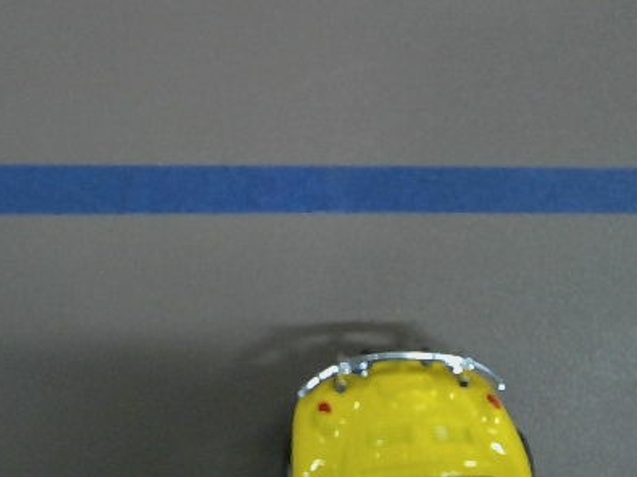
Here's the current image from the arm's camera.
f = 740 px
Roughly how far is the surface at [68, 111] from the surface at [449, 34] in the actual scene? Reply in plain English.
They're about 8.5 centimeters apart.
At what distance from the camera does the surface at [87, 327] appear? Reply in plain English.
Around 15.5 centimeters.
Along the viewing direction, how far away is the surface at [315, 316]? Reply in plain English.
16.1 centimeters from the camera.
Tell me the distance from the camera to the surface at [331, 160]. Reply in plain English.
16.2 centimeters, roughly.
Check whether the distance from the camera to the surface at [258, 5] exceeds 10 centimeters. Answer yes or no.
Yes.
